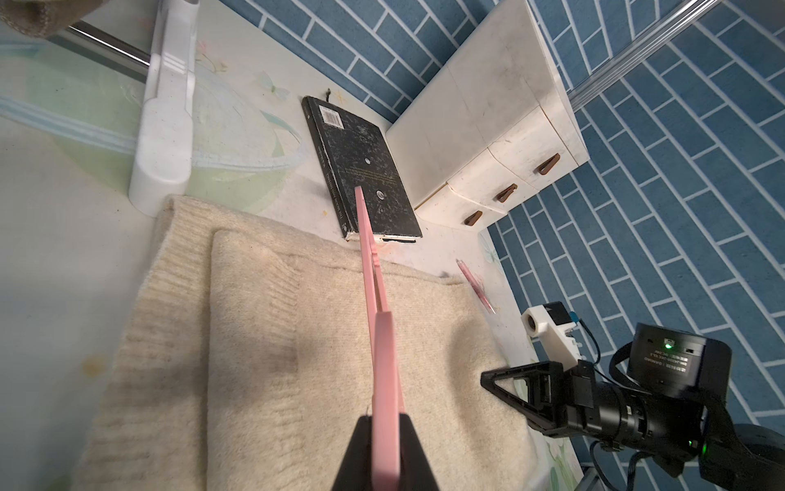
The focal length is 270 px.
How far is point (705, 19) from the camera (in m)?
0.544
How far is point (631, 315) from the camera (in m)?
0.565
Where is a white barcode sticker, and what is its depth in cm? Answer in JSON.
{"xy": [331, 118], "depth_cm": 40.4}
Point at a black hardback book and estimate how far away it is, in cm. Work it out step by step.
Position in the image: (355, 159)
Edge pixels: (333, 105), (384, 238)
Size in the image = sqrt((384 - 333)^2 + (238 - 105)^2) = 142 px
True size ≈ 21.7 cm
Depth = focal length * true size / size in the image = 270 * 21.7 / 142 = 41.3 cm
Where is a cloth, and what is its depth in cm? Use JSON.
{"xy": [235, 401], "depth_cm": 16.8}
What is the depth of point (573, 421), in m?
0.265
